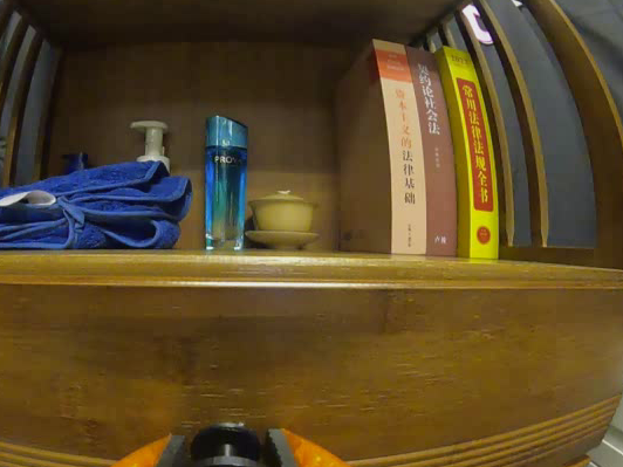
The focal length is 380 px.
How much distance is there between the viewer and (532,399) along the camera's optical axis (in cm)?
17.5

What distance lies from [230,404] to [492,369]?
0.422 ft

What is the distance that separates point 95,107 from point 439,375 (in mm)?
594

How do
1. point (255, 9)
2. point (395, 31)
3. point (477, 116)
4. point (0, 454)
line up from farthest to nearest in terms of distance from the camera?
point (395, 31) > point (255, 9) > point (477, 116) > point (0, 454)

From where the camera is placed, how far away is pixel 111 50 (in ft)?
1.64

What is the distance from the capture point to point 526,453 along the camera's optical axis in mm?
170

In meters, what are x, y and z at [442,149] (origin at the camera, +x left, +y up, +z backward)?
(-0.148, 0.110, -0.403)

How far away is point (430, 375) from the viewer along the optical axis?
15.7 centimetres

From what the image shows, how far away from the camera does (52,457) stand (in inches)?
4.49

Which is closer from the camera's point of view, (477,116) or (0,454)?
(0,454)

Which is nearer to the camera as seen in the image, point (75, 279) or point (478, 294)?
point (75, 279)

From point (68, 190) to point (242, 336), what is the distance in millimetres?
234

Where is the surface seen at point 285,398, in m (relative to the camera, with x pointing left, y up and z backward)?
(0.008, -0.076, -0.142)

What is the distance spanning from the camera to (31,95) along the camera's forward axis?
41.0 centimetres

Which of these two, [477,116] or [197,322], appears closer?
[197,322]

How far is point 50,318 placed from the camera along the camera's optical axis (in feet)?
0.40

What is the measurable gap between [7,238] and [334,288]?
26.3 cm

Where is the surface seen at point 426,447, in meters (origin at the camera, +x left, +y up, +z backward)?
(-0.064, -0.116, -0.156)

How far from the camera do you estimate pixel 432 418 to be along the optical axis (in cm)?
15.7

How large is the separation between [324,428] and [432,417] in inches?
2.16

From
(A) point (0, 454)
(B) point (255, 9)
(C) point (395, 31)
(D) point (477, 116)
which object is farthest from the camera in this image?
(C) point (395, 31)

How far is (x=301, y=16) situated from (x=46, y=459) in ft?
2.13

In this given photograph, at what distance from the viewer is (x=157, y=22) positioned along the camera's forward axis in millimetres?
483
